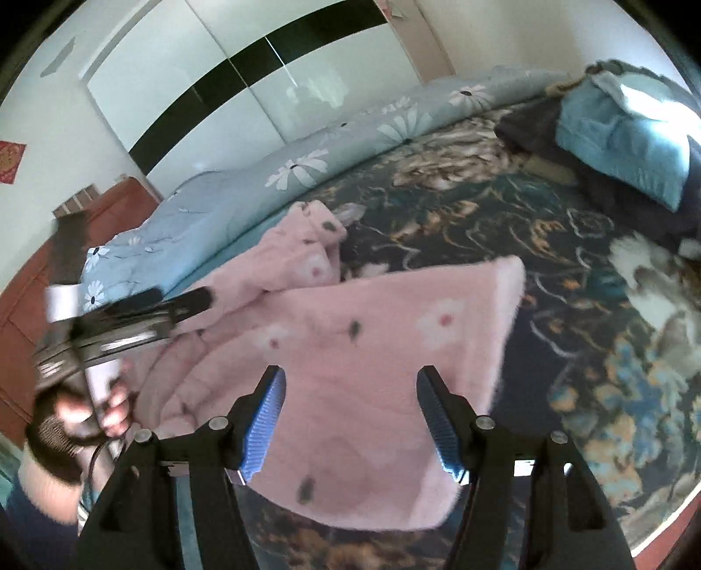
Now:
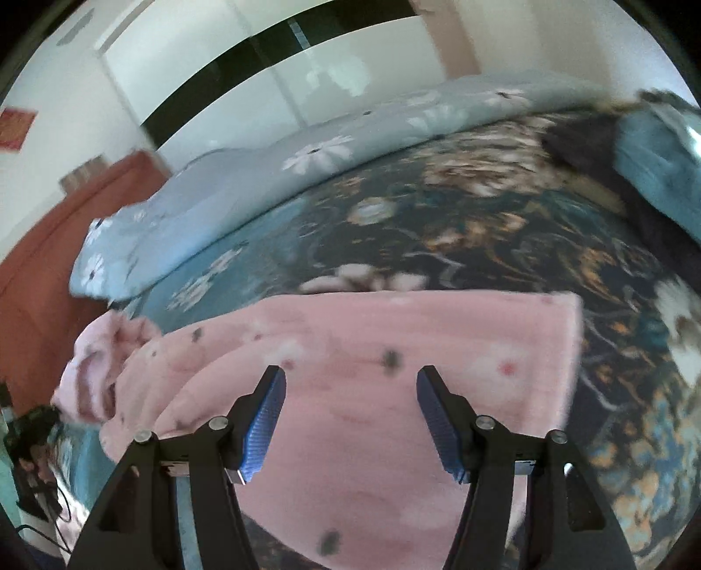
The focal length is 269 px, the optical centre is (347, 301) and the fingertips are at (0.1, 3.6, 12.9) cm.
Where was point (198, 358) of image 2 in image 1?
[201, 349]
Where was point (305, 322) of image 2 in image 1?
[287, 310]
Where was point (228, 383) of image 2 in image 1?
[227, 367]
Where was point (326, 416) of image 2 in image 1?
[301, 381]
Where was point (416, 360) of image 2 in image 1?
[372, 327]
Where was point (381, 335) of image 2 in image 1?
[347, 310]
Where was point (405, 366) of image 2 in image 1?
[367, 332]
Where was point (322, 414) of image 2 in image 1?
[301, 381]
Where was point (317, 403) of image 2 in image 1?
[298, 372]
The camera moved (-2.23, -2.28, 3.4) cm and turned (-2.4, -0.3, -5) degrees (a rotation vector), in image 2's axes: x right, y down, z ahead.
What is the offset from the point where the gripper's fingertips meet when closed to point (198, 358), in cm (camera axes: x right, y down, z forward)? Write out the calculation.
In image 1: (201, 349)
Lens distortion: too large to triangulate
Depth ≈ 21.7 cm
Right of the camera ≈ -13.8 cm
Down from the camera ≈ 5.3 cm
From the fingertips = (right, down, depth) - fingertips = (-13.8, 5.3, 21.7) - (0.1, 3.6, 12.9) = (-13.9, 1.7, 8.8) cm
Is that point where the fingertips would close? no
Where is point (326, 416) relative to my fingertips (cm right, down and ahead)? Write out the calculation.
In image 1: (301, 381)
Lens distortion: too large to triangulate
Depth ≈ 14.2 cm
Right of the camera ≈ -1.2 cm
Down from the camera ≈ 6.5 cm
From the fingertips = (right, down, depth) - fingertips = (-1.2, 6.5, 14.2) - (0.1, 3.6, 12.9) = (-1.3, 2.9, 1.3) cm
Is that point where the fingertips would close? no
